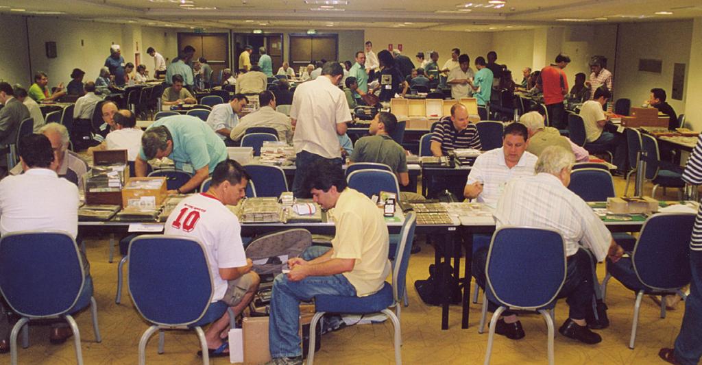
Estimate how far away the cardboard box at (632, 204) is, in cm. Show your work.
Edge pixels: (606, 205), (659, 205)
Real size: about 35.5 cm
Apparent size = 659 - 606 = 53 px
Focal length: about 680 px
Distance = focal length * real size / apparent size = 680 * 35.5 / 53 = 455.5 cm
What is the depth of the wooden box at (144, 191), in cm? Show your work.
Edge pixels: (121, 193), (167, 193)
Real size: about 30.2 cm
Apparent size = 167 - 121 = 46 px
Distance = focal length * real size / apparent size = 680 * 30.2 / 46 = 446.4 cm
